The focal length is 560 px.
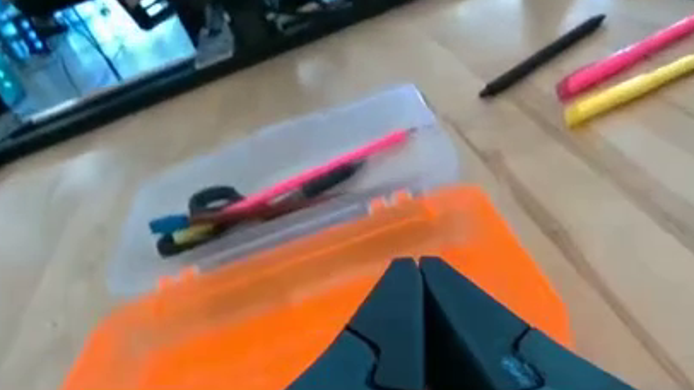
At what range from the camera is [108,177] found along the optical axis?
1.787 feet

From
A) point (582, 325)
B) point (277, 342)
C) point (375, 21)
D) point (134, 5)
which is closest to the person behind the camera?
point (582, 325)

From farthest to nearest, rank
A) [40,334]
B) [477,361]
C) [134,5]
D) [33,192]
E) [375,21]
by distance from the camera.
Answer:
[375,21] → [33,192] → [134,5] → [40,334] → [477,361]

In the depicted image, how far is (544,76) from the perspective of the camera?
417 mm

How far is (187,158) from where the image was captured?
0.516m

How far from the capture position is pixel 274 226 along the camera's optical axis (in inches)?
13.59

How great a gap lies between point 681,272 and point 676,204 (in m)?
0.047

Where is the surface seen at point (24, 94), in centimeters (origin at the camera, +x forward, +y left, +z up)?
(382.3, 221.7, 69.1)

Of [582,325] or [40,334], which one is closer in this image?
[582,325]

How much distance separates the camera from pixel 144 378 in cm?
29.2

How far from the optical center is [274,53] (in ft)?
2.223

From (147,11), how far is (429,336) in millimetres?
469

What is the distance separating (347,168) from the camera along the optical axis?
383 mm

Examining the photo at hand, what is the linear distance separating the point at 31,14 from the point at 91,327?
96.3cm

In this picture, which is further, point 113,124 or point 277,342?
point 113,124

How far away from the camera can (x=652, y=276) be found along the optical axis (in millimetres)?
243

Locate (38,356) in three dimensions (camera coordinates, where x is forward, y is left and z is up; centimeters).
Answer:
(35.1, 19.2, -10.0)

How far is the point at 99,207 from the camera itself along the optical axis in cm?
49.4

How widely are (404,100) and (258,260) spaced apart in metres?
0.152

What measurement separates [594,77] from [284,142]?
225mm

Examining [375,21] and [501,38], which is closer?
[501,38]

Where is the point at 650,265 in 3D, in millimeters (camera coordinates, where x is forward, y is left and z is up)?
(248, -138, -32)

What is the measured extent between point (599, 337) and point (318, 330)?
12.9 centimetres
